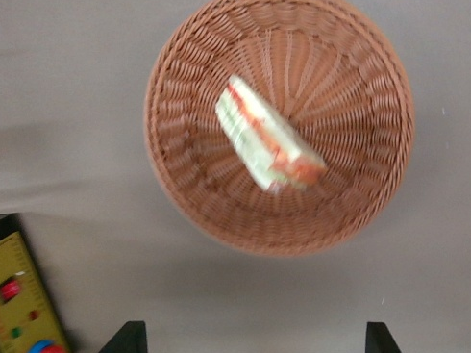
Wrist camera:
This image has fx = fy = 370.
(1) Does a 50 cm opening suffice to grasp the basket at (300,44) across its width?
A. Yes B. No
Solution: A
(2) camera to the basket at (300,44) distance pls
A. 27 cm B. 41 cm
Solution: B
